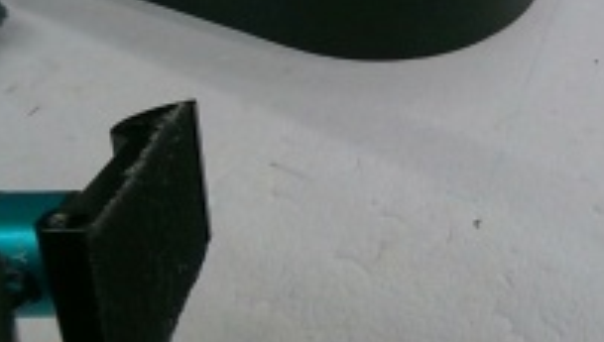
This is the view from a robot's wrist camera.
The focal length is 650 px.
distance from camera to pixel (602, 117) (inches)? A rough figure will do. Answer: I'd say 8 inches.
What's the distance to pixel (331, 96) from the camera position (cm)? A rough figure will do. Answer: Depth: 22 centimeters.
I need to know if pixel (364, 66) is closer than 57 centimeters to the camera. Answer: yes
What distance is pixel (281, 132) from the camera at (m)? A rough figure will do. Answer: Approximately 0.21 meters.
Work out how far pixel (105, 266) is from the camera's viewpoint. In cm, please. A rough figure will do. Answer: Roughly 8 centimeters.
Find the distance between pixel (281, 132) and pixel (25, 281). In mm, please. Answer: It comes to 136 millimeters.
